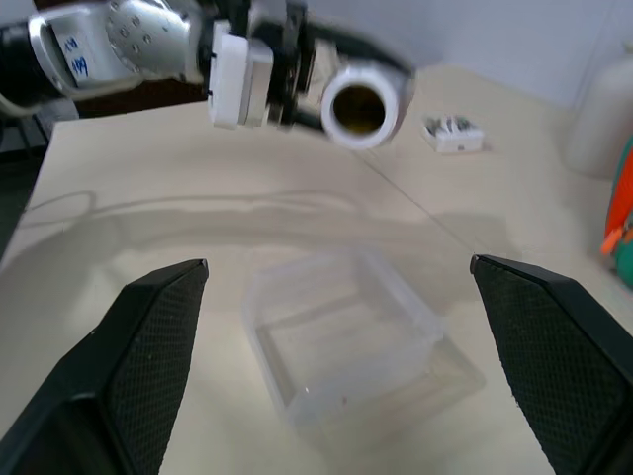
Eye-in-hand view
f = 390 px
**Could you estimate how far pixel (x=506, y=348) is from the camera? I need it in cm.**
~8.6 cm

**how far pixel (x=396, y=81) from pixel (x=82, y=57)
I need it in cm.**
~21.0 cm

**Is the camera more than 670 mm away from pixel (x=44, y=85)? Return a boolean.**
False

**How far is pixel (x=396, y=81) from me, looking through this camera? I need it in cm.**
~21.0 cm

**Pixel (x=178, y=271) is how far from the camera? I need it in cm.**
~8.7 cm

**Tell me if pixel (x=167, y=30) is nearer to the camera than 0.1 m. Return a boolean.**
False

